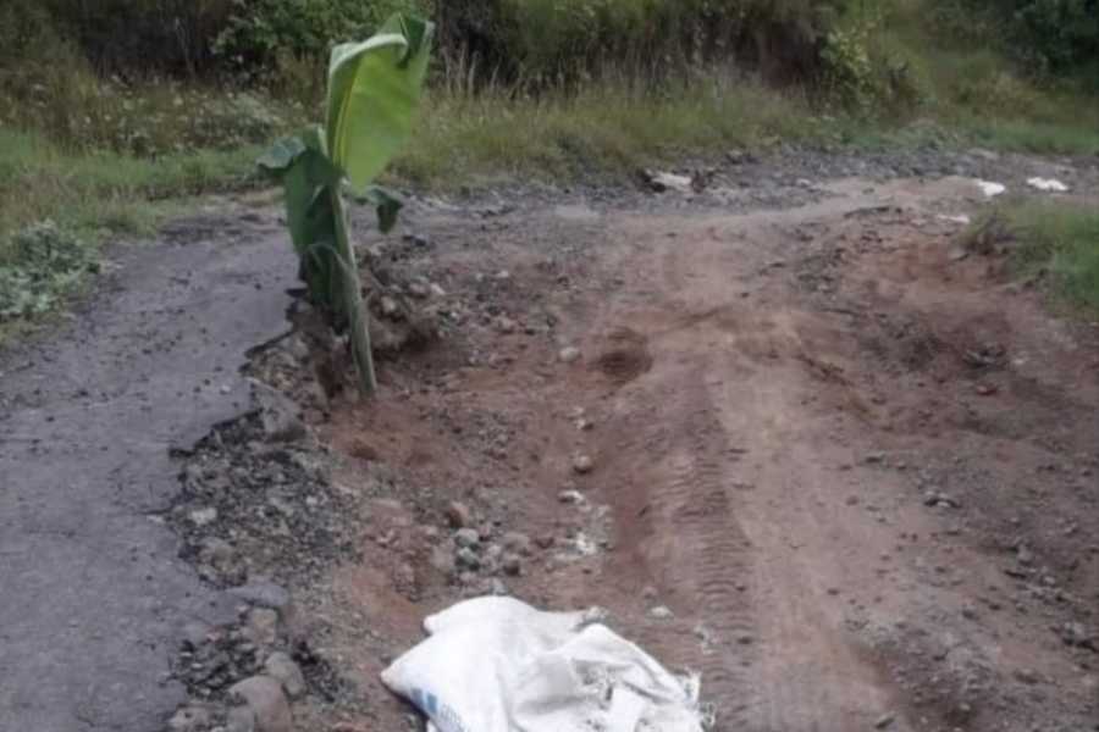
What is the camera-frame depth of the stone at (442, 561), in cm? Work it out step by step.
Edge pixels: (444, 542), (444, 574)
Actual span across the view ~ 10.7 cm
Apparent span = 574 - 542 = 32 px
Focal length ~ 1680 px
Distance = focal length * actual span / apparent span = 1680 * 10.7 / 32 = 561.8 cm
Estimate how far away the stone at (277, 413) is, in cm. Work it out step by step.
Edge pixels: (256, 378), (277, 441)
Actual span across the view ~ 23.1 cm
Apparent span = sqrt((277 - 256)**2 + (441 - 378)**2) = 66 px
Distance = focal length * actual span / apparent span = 1680 * 23.1 / 66 = 588.0 cm
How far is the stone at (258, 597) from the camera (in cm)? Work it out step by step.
Edge pixels: (228, 589), (287, 611)
Actual span across the view ~ 17.6 cm
Apparent span = sqrt((287 - 228)**2 + (611 - 589)**2) = 63 px
Distance = focal length * actual span / apparent span = 1680 * 17.6 / 63 = 469.3 cm
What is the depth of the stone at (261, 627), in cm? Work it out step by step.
Edge pixels: (261, 607), (261, 644)
Actual span across the view ~ 9.8 cm
Apparent span = 644 - 607 = 37 px
Distance = focal length * actual span / apparent span = 1680 * 9.8 / 37 = 445.0 cm
